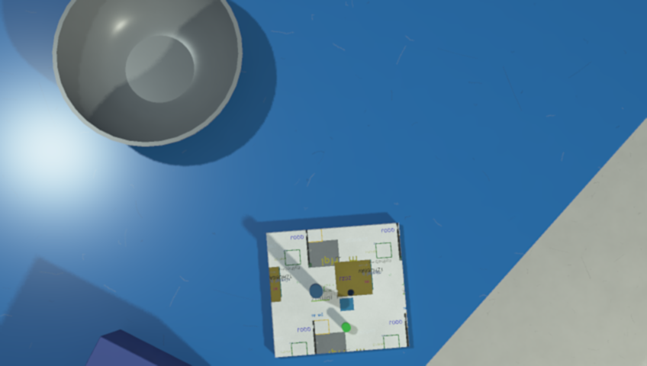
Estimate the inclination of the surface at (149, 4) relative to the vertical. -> 42 deg
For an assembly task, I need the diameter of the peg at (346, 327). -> 0.3 inches
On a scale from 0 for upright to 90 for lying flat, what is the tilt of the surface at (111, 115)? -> 39 deg
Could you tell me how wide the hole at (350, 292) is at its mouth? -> 0.2 inches
